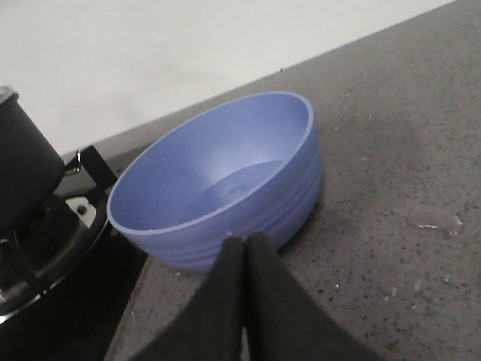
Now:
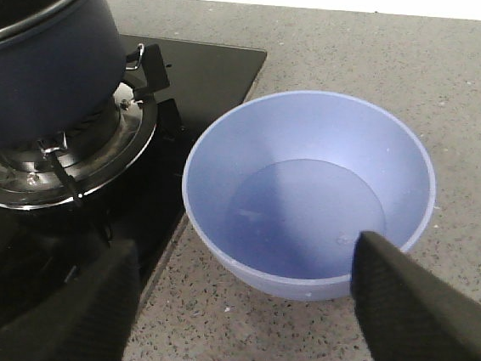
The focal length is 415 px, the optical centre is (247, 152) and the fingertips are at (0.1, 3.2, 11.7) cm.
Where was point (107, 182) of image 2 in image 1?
[69, 271]
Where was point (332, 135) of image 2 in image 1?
[247, 138]
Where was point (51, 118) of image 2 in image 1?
out of view
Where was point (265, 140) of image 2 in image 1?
[193, 168]
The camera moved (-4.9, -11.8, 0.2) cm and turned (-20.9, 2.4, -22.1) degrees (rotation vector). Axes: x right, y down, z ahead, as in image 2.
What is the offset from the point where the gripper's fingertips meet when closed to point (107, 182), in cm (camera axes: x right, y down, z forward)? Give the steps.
Same point in image 1: (69, 271)
Lens distortion: small
Without the rotation = (69, 271) rotated by (20.9, -2.4, 22.1) degrees = (46, 41)
Disparity in y = 41 − 182 = -141 px
Pixels from centre = 41 − 152 = -111 px
Depth = (focal length × move down − pixels from centre × move ahead) / disparity = (415 × (-11.8) − (-111) × 0.2) / (-141) = (-4897 − (-22.2)) / (-141) = -4874.8 / (-141) = 34.6 cm
Right of the camera = (x − centre x) × depth / focal length = (107 − 247) × 34.6 / 415 = -11.7 cm
Down from the camera = (y − centre y) × depth / focal length = (182 − 152) × 34.6 / 415 = 2.5 cm
From the fingertips = (right, down, depth) − fingertips = (-11.7, 2.5, 34.6) − (0.1, 3.2, 11.7) = (-11.8, -0.7, 22.9) cm
Would closing now pinch that exact spot? no
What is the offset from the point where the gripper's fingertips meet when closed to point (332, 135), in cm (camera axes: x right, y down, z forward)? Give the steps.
Same point in image 1: (247, 138)
Lens distortion: small
Without the rotation = (247, 138) rotated by (20.9, -2.4, 22.1) degrees = (266, -21)
Disparity in y = -21 − 135 = -156 px
Pixels from centre = -21 − 152 = -173 px
Depth = (focal length × move down − pixels from centre × move ahead) / disparity = (415 × (-11.8) − (-173) × 0.2) / (-156) = (-4897 − (-34.6)) / (-156) = -4862.4 / (-156) = 31.2 cm
Right of the camera = (x − centre x) × depth / focal length = (332 − 247) × 31.2 / 415 = 6.4 cm
Down from the camera = (y − centre y) × depth / focal length = (135 − 152) × 31.2 / 415 = -1.3 cm
From the fingertips = (right, down, depth) − fingertips = (6.4, -1.3, 31.2) − (0.1, 3.2, 11.7) = (6.3, -4.5, 19.5) cm
Would closing now pinch that exact spot? no
